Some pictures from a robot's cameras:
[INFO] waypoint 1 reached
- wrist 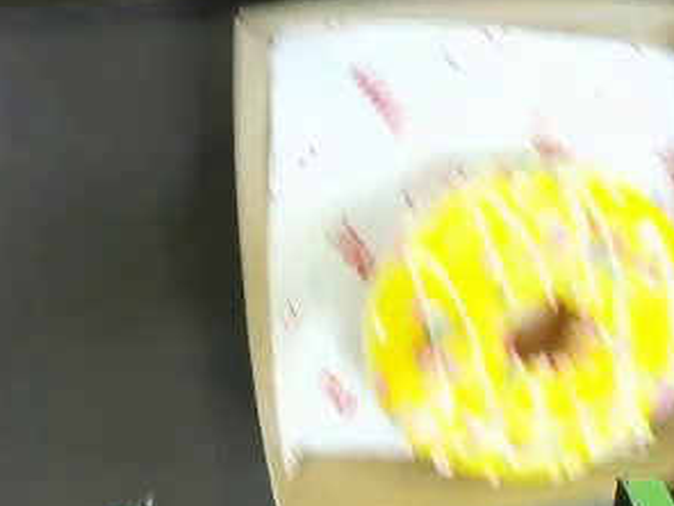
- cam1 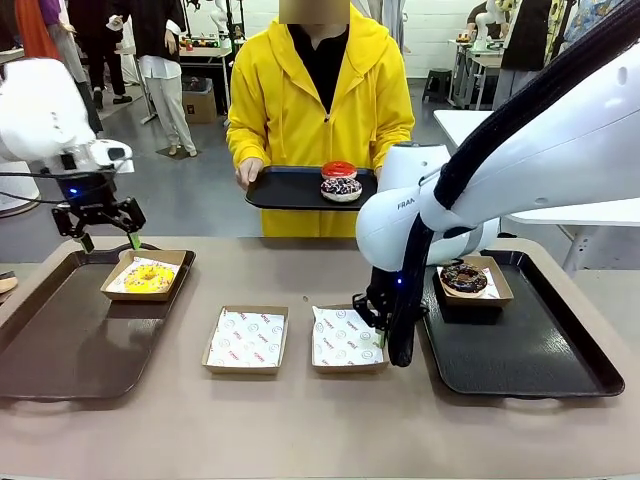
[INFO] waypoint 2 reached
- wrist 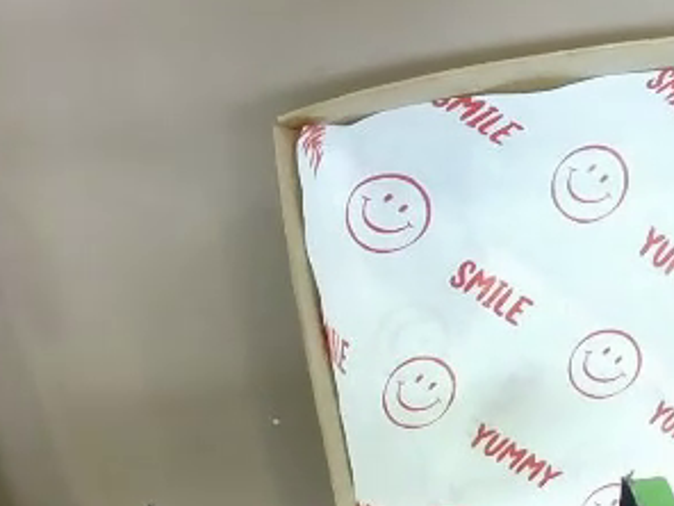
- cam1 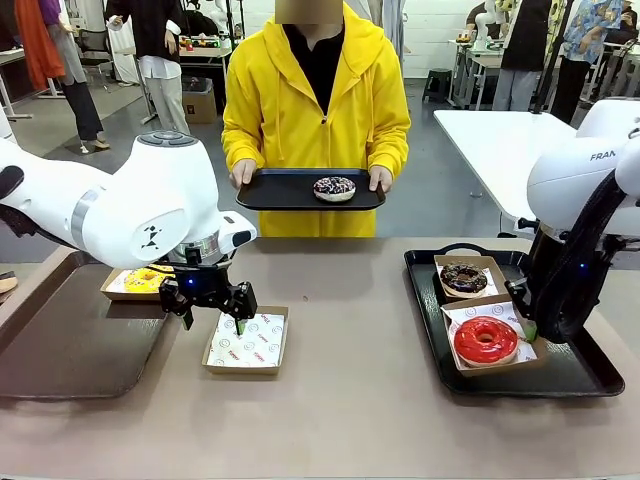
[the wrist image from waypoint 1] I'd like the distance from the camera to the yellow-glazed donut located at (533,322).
207 millimetres
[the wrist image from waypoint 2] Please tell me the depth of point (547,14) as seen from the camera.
166 millimetres
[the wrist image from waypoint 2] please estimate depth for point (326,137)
161 millimetres
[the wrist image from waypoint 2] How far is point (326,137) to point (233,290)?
44 millimetres
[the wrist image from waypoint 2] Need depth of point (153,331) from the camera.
188 millimetres
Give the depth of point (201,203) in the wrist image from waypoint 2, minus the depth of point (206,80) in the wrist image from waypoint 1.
-37 millimetres
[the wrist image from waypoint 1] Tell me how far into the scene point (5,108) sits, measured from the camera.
215 millimetres
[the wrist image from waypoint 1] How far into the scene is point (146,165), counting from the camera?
223 millimetres
